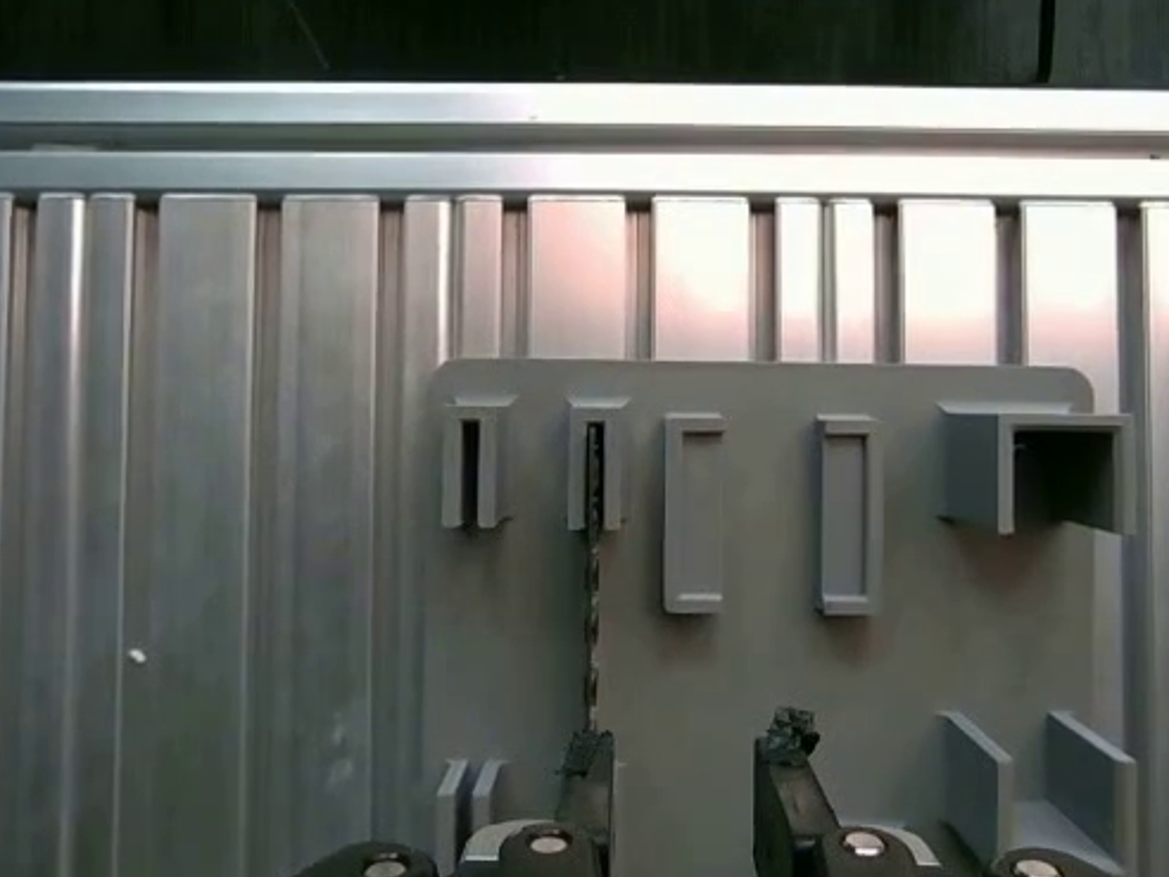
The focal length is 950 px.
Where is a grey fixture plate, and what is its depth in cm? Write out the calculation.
Position in the image: (904, 683)
Endpoints: (427, 636), (1092, 645)
Size in the image = √((1092 − 427)² + (645 − 636)²) = 665 px
Actual size ≈ 20.8 cm
Depth = focal length × actual size / size in the image = 950 × 20.8 / 665 = 29.7 cm
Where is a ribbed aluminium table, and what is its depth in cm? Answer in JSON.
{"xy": [146, 566], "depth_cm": 29.7}
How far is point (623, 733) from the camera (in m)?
0.29
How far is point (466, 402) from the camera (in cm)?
29.1
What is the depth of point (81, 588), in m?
0.30
